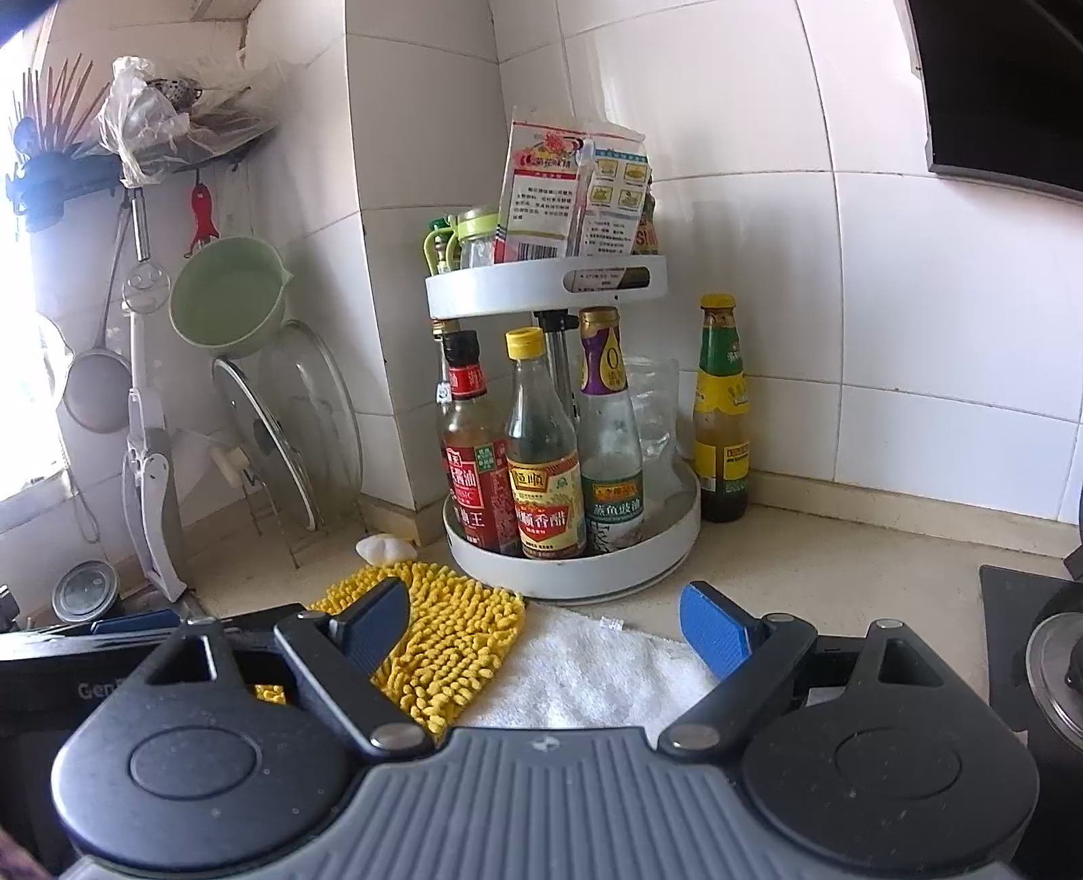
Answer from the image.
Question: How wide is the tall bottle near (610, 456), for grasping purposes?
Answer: That'd be about 53 millimetres.

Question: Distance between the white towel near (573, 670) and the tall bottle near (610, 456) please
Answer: It comes to 190 millimetres.

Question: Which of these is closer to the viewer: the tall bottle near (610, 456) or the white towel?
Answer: The white towel is closest.

